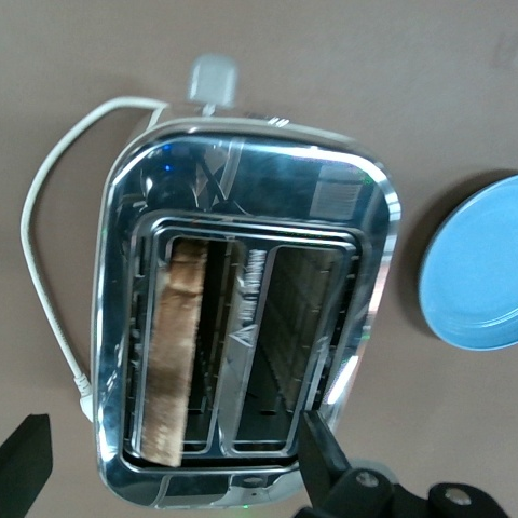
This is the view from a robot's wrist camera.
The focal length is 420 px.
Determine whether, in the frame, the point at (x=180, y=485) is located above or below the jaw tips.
below
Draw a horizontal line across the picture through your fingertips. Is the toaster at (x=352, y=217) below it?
no
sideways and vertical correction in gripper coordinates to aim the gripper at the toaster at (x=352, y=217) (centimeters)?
right 8 centimeters, up 8 centimeters
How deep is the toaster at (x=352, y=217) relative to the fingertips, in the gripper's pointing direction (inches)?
2 inches
